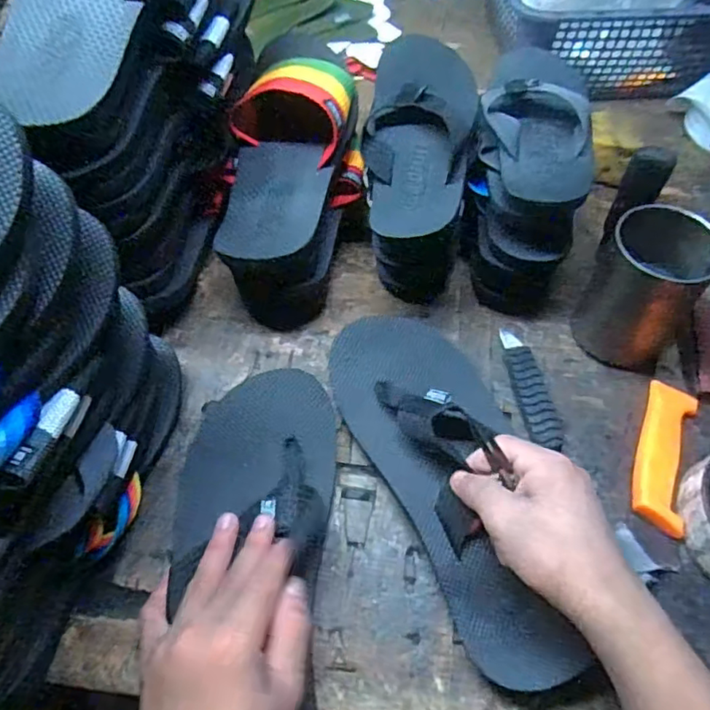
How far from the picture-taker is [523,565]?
1.064ft

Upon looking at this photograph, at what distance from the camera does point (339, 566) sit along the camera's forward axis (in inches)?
15.99

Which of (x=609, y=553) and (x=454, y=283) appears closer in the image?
(x=609, y=553)

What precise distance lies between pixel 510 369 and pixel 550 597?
20.7cm

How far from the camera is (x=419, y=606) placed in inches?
15.52

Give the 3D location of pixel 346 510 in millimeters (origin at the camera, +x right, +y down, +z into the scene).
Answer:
(-6, 116, 428)

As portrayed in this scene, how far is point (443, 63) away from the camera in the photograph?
46.6 cm

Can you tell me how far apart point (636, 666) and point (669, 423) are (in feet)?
0.711

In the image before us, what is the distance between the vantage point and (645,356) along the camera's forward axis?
479mm

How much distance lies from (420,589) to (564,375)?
214 mm

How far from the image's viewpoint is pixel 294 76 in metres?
0.472

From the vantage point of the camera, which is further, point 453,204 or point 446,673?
point 453,204

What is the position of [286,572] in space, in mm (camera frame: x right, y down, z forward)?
(-43, 137, 362)

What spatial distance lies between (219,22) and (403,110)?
153mm

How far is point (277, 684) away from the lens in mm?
312

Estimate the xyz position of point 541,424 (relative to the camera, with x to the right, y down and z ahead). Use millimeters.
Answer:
(146, 54, 451)

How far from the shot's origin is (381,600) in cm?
39.6

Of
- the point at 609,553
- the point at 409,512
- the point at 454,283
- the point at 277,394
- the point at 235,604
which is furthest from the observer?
the point at 454,283

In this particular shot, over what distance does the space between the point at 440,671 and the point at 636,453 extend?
0.714ft

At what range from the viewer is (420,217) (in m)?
0.441

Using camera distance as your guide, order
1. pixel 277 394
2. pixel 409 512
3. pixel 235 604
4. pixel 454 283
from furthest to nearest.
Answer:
pixel 454 283 → pixel 277 394 → pixel 409 512 → pixel 235 604

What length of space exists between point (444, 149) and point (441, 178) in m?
0.026

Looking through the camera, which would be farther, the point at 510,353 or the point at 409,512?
the point at 510,353
